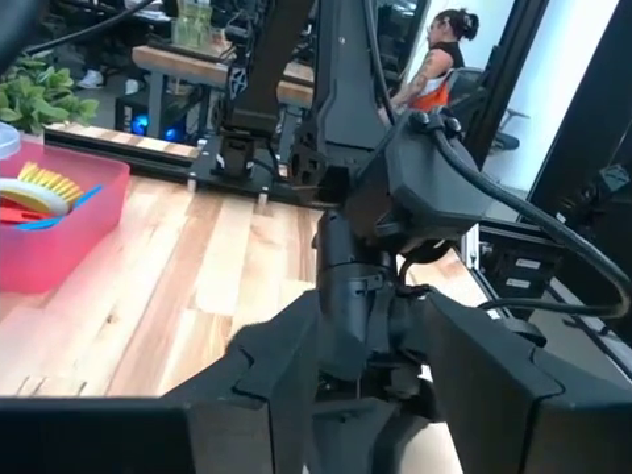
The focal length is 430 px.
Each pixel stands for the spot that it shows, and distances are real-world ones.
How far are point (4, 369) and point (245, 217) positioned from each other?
1.123ft

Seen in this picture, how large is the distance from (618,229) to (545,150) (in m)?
0.89

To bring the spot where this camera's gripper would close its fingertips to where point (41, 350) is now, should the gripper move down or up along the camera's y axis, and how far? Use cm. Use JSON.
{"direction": "down", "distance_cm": 6.5}

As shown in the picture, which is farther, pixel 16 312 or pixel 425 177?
pixel 16 312

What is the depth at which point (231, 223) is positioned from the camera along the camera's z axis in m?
0.58

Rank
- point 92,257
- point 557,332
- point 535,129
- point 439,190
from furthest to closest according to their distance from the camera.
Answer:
point 535,129 > point 557,332 > point 92,257 > point 439,190

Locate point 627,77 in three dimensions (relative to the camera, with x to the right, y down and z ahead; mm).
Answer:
(1699, -873, 2227)

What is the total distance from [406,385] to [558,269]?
2.127 feet

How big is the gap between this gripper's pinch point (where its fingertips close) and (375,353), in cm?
12.3

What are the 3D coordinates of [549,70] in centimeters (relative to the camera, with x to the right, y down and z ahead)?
(162.2, -115.4, 286.6)

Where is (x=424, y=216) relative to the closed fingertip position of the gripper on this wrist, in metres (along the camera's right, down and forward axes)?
(0.038, -0.030, 0.099)

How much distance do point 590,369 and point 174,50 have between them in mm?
2336

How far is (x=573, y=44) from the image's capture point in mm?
2665

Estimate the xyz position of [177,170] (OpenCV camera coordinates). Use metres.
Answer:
(-0.208, -0.100, 0.653)

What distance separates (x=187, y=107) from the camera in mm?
2576

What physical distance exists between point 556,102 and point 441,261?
9.109 feet

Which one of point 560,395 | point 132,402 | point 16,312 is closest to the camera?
point 132,402

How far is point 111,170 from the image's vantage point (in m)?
0.50

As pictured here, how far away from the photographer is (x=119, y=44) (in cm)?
379.7

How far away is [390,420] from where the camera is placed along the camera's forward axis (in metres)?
0.23

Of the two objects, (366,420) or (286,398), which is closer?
(286,398)

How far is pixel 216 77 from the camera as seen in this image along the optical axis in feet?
5.62

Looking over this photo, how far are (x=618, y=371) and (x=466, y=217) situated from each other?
2.29 m

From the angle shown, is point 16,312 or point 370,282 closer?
point 370,282

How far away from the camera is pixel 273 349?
74mm

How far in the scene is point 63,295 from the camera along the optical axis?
0.39m

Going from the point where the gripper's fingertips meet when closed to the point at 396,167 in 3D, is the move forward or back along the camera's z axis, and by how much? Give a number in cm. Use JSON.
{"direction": "forward", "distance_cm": 10.2}
